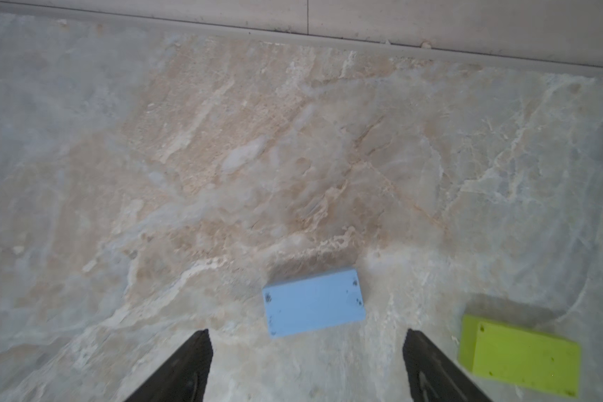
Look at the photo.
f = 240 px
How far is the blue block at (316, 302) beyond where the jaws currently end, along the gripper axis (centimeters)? 4.6 cm
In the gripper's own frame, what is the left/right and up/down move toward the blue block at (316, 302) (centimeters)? 0.8 cm to the right / 2.7 cm down
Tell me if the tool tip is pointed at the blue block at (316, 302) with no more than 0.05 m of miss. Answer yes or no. Yes
